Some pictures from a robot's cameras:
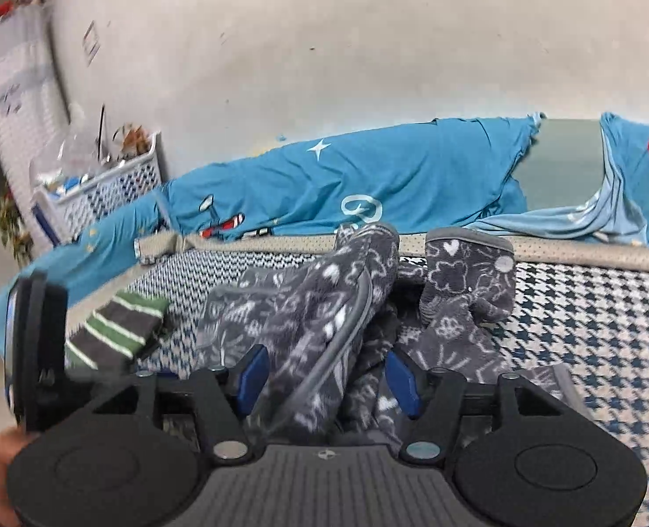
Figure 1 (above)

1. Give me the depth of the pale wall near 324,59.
~524 millimetres
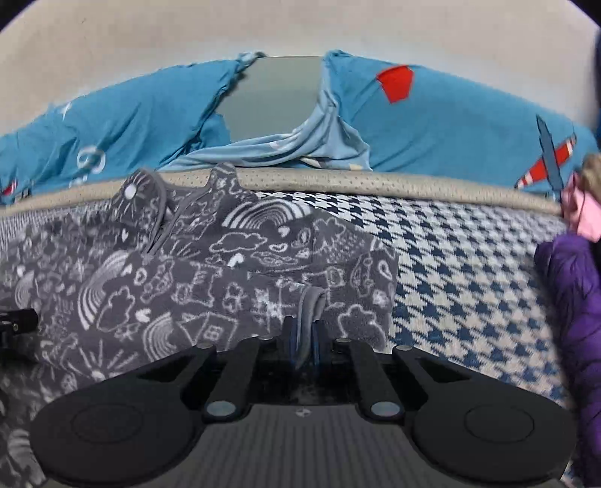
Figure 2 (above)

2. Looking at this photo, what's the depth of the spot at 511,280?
~214 millimetres
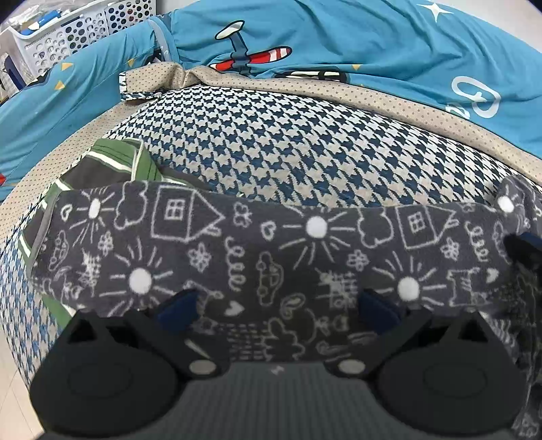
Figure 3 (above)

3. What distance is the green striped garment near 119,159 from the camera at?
~201 millimetres
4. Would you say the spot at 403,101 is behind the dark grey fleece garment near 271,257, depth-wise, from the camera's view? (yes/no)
yes
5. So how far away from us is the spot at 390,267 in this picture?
~162 millimetres
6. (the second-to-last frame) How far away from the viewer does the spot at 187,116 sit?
~317 millimetres
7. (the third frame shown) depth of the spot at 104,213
~160 millimetres
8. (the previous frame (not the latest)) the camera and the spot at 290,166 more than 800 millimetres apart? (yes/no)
no
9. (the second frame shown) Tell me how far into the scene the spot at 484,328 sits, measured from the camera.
~181 millimetres
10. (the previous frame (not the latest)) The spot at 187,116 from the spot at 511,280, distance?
~426 millimetres
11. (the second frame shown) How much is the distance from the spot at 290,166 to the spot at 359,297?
~227 millimetres
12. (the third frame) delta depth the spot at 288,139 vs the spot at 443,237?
~98 millimetres
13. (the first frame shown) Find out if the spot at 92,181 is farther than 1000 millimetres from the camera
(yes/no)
no
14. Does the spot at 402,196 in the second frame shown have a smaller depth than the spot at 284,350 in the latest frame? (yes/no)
no
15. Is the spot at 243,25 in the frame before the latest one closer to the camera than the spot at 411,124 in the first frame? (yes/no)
yes
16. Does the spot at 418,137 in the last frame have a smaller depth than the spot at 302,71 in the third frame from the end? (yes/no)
yes
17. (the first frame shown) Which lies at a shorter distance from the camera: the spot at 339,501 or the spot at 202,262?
the spot at 339,501
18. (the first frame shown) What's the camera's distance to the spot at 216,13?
~568 millimetres
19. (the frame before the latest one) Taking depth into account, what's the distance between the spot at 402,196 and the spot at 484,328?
~199 millimetres
